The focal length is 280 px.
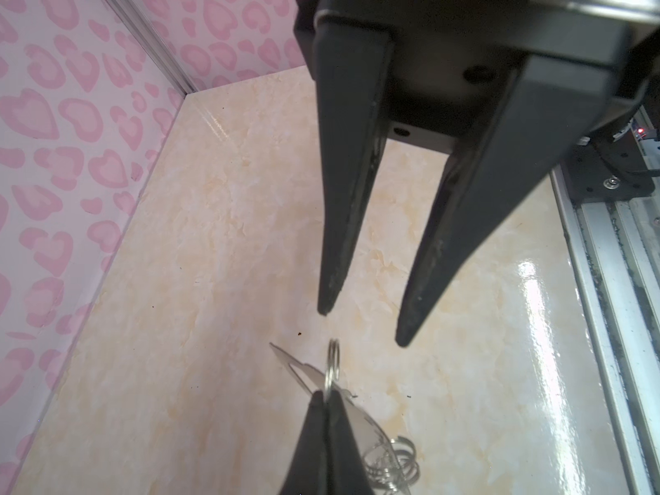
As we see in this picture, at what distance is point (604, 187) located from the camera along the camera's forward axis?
1.032ft

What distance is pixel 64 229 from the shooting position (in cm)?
47.2

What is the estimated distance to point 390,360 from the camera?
31.1cm

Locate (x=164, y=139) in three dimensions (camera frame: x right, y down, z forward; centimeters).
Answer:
(-40.1, -24.3, 66.0)

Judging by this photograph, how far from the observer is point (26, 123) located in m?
0.429

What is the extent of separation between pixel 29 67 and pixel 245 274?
472 mm

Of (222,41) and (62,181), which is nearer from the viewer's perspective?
(62,181)

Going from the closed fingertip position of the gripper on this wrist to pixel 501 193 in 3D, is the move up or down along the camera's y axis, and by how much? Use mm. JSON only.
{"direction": "up", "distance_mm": 63}

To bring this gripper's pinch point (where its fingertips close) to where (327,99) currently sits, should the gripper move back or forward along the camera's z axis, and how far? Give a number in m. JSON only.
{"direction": "back", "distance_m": 0.020}

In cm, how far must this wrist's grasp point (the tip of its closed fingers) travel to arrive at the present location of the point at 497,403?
25.7

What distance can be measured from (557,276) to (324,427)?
0.331 m

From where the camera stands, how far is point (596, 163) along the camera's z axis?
0.326 metres

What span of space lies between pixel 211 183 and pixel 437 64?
52.0 centimetres

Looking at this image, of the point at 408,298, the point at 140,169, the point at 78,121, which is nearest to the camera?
the point at 408,298

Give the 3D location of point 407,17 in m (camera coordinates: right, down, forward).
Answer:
(0.018, -0.050, 0.065)

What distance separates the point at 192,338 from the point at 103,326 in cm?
19.0

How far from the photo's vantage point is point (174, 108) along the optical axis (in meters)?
0.695

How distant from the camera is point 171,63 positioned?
0.662 metres

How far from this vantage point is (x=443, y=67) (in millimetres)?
73

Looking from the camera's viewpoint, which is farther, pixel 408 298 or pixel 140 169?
pixel 140 169

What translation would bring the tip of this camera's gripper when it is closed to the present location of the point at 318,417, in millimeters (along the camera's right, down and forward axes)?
(0, -6, -15)

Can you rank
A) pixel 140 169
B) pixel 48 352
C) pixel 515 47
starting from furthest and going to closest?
pixel 140 169 → pixel 48 352 → pixel 515 47

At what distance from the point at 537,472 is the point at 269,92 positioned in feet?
2.214

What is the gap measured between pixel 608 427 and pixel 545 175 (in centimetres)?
30.4

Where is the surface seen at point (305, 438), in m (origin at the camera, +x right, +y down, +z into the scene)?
(-0.007, 0.046, 0.072)

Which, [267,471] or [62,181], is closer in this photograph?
[267,471]

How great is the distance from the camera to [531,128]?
6.4 cm
